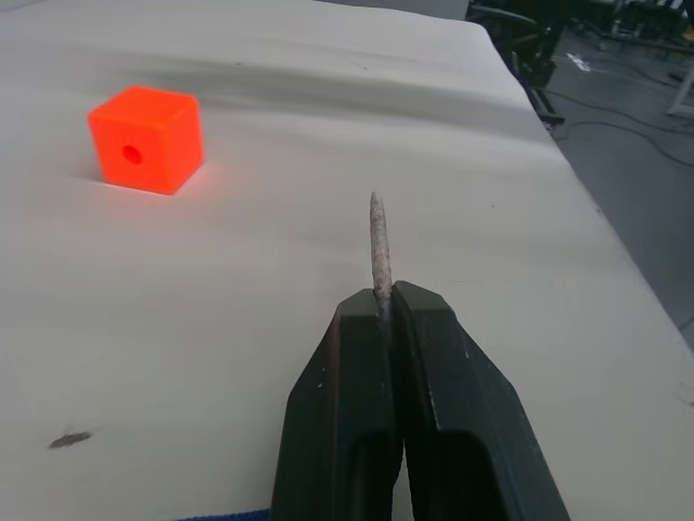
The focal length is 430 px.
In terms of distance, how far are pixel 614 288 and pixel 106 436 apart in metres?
0.16

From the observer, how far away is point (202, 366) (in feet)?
0.35

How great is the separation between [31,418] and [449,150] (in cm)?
20.3

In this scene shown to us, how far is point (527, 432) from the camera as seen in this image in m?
0.06

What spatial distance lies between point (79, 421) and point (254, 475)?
42mm

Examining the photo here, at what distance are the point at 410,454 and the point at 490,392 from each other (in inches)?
0.65

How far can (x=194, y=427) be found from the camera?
9.6cm

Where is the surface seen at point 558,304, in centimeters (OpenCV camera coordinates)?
(7.1, 1.5, 14.2)

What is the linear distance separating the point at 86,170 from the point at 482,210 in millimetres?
164

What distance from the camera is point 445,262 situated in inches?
5.96

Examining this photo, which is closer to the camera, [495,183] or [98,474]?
[98,474]

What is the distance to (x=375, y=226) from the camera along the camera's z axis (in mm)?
116

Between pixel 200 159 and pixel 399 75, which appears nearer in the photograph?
pixel 200 159

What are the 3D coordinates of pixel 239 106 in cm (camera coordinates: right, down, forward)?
(-6.0, -8.4, 23.6)

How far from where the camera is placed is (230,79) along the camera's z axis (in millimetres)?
267

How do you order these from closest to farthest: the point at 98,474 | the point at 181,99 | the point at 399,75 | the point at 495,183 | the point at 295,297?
the point at 98,474, the point at 295,297, the point at 181,99, the point at 495,183, the point at 399,75

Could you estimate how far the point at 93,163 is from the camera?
0.574 feet

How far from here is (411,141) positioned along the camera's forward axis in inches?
8.95

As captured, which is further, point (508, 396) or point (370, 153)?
point (370, 153)

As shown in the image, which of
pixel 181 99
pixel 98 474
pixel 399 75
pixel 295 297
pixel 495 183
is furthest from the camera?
pixel 399 75

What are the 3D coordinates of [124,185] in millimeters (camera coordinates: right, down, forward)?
(-86, -29, 164)

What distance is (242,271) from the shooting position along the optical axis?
0.14m

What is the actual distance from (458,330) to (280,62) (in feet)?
0.93
